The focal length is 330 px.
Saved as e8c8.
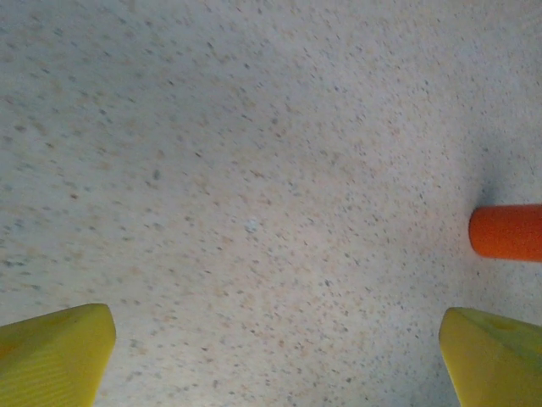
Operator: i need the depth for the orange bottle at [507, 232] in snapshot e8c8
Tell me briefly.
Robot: 29.0 centimeters, roughly.
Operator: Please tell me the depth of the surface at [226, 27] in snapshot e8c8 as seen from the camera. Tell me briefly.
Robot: About 20.7 centimeters from the camera.
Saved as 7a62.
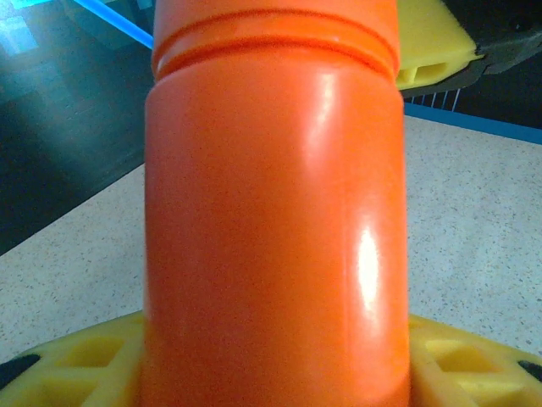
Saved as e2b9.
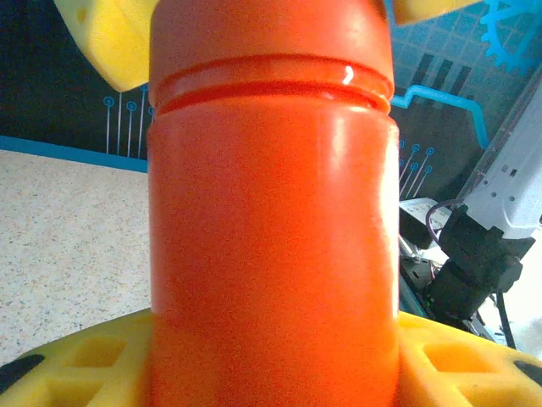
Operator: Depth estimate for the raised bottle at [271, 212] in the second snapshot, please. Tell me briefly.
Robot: Estimated at 4.9 centimeters.
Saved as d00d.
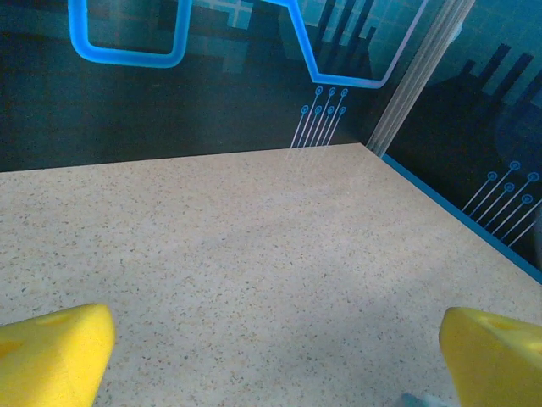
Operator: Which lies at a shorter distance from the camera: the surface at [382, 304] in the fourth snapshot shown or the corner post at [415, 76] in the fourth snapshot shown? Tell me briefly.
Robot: The surface at [382, 304] in the fourth snapshot shown is nearer.
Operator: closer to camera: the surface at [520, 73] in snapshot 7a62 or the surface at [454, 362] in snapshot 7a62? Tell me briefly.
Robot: Closer: the surface at [454, 362] in snapshot 7a62
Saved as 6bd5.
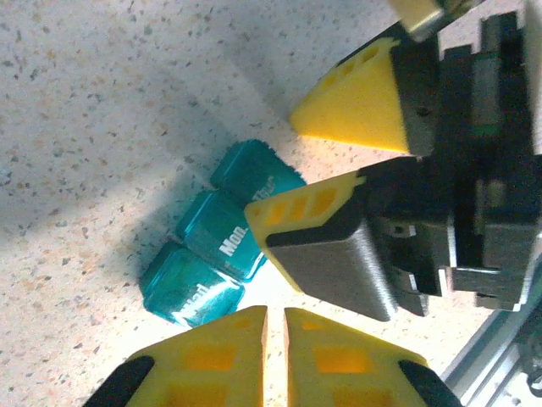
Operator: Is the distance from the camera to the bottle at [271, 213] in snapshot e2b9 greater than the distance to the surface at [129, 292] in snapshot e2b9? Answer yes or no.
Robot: no
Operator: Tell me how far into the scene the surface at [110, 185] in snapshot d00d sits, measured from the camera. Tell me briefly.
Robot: I'd say 43.6 centimeters.
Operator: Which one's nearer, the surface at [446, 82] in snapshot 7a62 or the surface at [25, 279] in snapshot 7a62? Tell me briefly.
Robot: The nearer one is the surface at [446, 82] in snapshot 7a62.
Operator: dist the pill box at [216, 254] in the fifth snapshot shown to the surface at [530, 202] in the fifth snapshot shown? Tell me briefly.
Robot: 11.0 centimeters or so.
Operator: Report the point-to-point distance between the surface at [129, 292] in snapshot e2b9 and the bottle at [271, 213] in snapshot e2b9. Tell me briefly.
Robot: Estimated: 34.8 centimeters.
